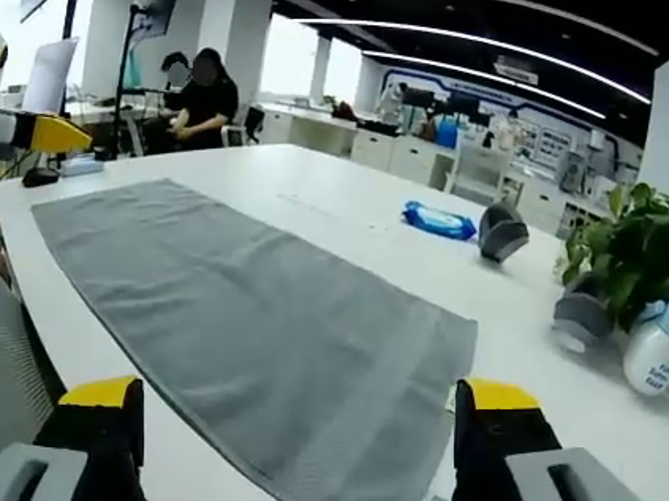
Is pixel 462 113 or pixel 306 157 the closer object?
pixel 306 157

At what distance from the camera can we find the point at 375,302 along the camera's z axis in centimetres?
43.1

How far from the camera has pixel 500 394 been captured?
0.10m

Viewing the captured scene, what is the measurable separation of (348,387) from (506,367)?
210 millimetres

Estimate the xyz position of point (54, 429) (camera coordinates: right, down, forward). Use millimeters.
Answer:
(-74, 52, 57)

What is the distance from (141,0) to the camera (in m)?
1.43

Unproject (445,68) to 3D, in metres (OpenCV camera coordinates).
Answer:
(2.333, -3.571, 5.745)

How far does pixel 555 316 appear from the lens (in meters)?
0.44

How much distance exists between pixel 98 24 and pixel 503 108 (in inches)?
274.67

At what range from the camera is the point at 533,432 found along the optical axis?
0.233ft

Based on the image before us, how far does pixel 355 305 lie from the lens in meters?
0.41

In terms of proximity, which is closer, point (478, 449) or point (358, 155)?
point (478, 449)

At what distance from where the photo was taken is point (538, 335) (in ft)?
1.41

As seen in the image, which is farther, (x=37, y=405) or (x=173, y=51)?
(x=173, y=51)

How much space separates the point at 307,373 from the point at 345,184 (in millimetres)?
722

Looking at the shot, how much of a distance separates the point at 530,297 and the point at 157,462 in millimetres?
603

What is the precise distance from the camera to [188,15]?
12.513 feet

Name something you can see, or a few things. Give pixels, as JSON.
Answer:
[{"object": "potted plant", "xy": [652, 261]}]
